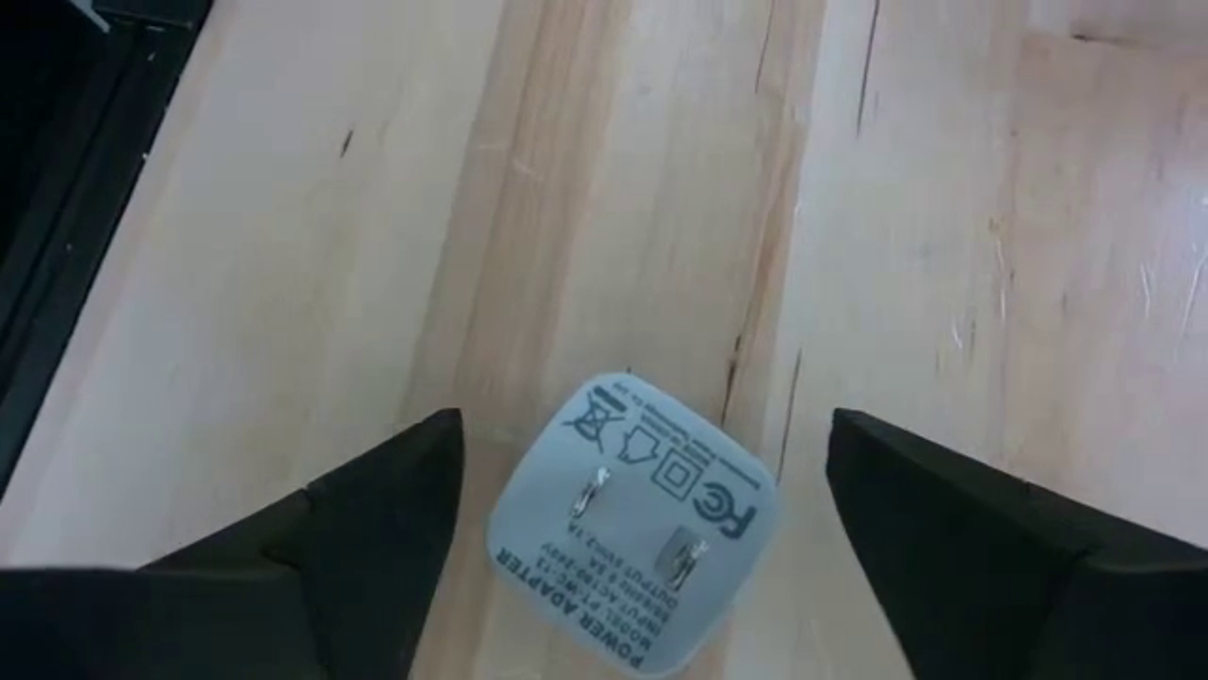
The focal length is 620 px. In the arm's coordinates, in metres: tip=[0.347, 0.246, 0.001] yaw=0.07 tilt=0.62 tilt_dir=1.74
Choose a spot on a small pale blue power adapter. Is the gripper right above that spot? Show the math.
Small pale blue power adapter: pixel (633, 526)
Going straight down, the gripper lands at: (659, 440)
Error right in the image ≈ -0.004 m
Error up in the image ≈ -0.014 m
Image right, in the arm's axes = (cos(yaw), sin(yaw)) = (cos(0.07), sin(0.07)) = (0.998, 0.070)
Image up, in the arm's axes = (-sin(yaw), cos(yaw)) = (-0.070, 0.998)
Move = error right · image right + error up · image up = -0.004 · (0.998, 0.070) + (-0.014) · (-0.070, 0.998) = (-0.003, -0.014) m
Goal = tip + move = (0.347, 0.246) + (-0.003, -0.014) = (0.344, 0.232) m
Length of the move = √((-0.003)² + (-0.014)²) = 0.014 m
Lined up (within 0.02 m)? 0.014 < 0.02, so yes
